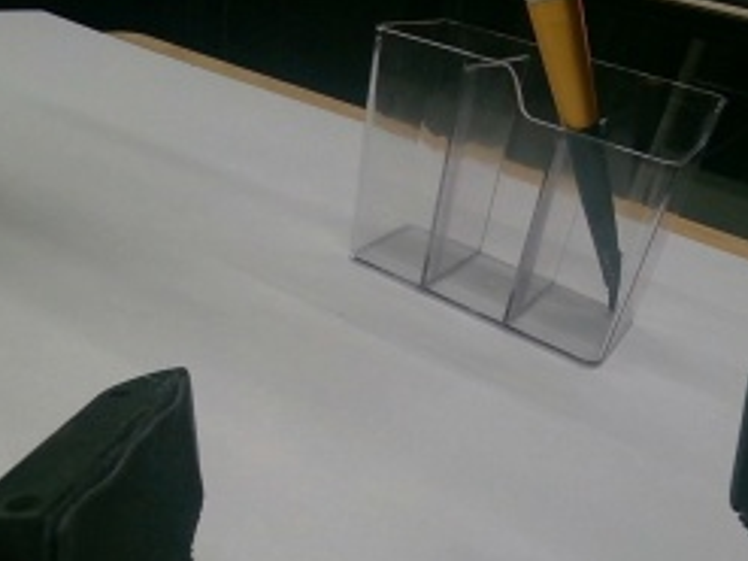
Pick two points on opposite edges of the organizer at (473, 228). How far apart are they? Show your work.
Real span ≈ 12.4 cm
Edge pixels: (365, 149), (657, 230)
Span in pixels = sqrt((657 - 365)^2 + (230 - 149)^2) = 303 px
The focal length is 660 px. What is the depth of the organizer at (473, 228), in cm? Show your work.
Distance = focal length * real span / span in pixels = 660 * 12.4 / 303 = 27.0 cm
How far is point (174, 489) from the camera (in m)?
0.085
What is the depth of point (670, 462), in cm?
23.1
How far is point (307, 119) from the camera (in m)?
0.487
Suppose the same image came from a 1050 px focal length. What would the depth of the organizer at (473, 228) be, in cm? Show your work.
Distance = focal length * real span / span in pixels = 1050 * 12.4 / 303 = 43.0 cm
